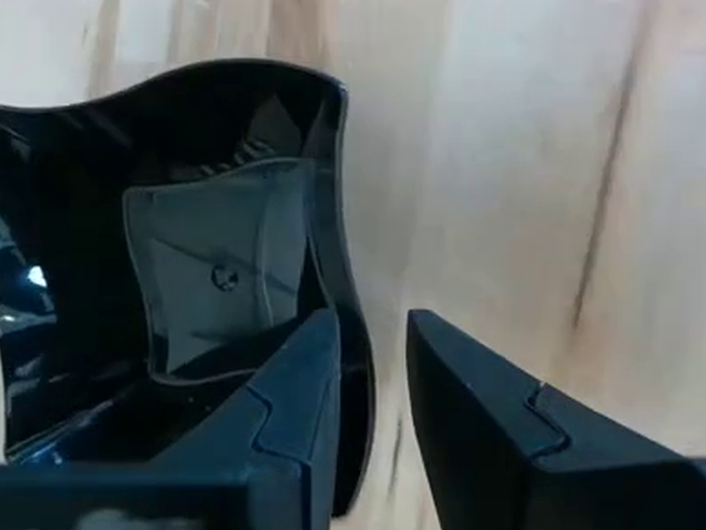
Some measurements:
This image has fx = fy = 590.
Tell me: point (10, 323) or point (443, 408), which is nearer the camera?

point (443, 408)

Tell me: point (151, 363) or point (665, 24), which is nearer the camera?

point (665, 24)

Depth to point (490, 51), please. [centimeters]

13.0

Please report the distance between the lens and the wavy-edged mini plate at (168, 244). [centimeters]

13.8

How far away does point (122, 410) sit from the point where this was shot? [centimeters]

13.7

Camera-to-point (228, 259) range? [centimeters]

13.4

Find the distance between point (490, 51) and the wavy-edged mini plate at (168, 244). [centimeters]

8.5

